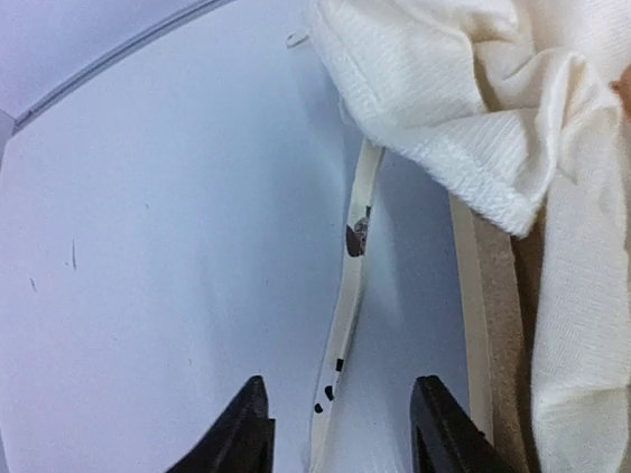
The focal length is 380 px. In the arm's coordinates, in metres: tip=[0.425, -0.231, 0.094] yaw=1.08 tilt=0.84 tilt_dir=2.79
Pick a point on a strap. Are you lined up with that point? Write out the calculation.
Strap: at (342, 332)
Spot straight below the gripper: (376, 374)
Error right in the picture ~ -0.018 m
Error up in the picture ~ 0.022 m
Picture right, in the arm's axes = (cos(yaw), sin(yaw)) = (cos(1.08), sin(1.08)) = (0.471, 0.882)
Picture up, in the arm's axes = (-sin(yaw), cos(yaw)) = (-0.882, 0.471)
Move = error right * picture right + error up * picture up = -0.018 * (0.471, 0.882) + 0.022 * (-0.882, 0.471) = (-0.028, -0.006) m
Target = tip + move = (0.425, -0.231) + (-0.028, -0.006) = (0.397, -0.237) m
Length of the move = sqrt((-0.028)**2 + (-0.006)**2) = 0.029 m
Lined up (within 0.02 m)? 0.029 >= 0.02, so no
